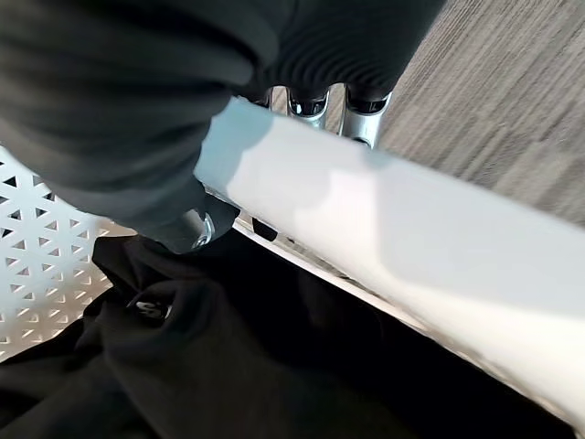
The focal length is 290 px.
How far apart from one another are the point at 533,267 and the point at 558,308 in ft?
0.038

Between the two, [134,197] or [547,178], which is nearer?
[134,197]

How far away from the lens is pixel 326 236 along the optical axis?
81 millimetres

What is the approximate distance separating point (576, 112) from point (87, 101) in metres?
0.808

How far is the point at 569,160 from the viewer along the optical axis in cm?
54.2

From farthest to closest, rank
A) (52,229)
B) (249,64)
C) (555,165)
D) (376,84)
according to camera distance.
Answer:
1. (555,165)
2. (52,229)
3. (376,84)
4. (249,64)

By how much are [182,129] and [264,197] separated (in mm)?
25

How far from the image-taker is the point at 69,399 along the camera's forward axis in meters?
0.131

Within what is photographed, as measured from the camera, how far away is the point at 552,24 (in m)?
0.579

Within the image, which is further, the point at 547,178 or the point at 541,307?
the point at 547,178

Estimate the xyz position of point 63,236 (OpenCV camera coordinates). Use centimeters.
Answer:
(-15.8, 0.2, 21.2)

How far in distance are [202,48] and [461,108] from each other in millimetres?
795

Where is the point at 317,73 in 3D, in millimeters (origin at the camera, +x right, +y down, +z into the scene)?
(10, -39, 71)

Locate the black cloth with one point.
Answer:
(228, 366)

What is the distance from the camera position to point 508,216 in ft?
0.231

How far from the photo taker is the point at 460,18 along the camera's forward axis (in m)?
0.678

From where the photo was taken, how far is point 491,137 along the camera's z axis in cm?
62.1

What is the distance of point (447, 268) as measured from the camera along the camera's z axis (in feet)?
0.248
